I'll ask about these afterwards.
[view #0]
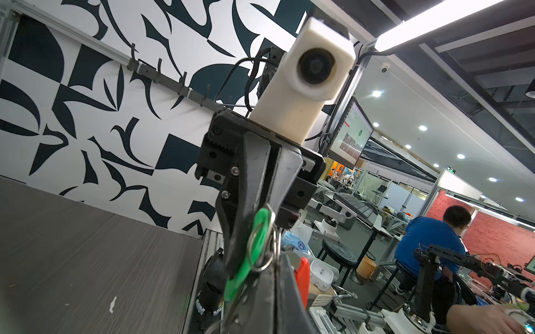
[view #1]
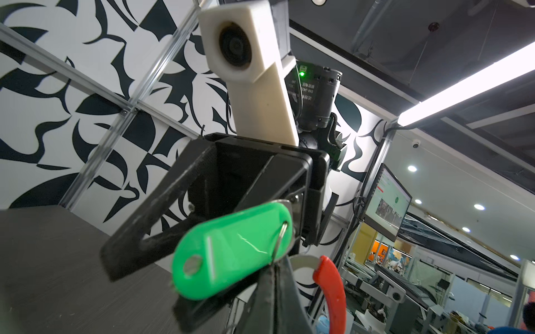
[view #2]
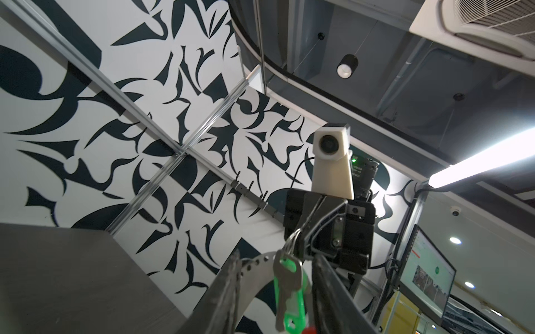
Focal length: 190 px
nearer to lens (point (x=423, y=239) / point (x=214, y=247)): Point (x=423, y=239)
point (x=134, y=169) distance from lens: 77 centimeters
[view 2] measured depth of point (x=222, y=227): 81 centimeters
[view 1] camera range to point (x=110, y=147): 76 centimeters
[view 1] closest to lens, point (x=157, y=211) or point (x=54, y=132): Point (x=157, y=211)
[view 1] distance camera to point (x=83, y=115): 64 centimeters
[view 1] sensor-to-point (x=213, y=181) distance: 13 centimeters
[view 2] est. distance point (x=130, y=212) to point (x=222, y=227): 42 centimeters
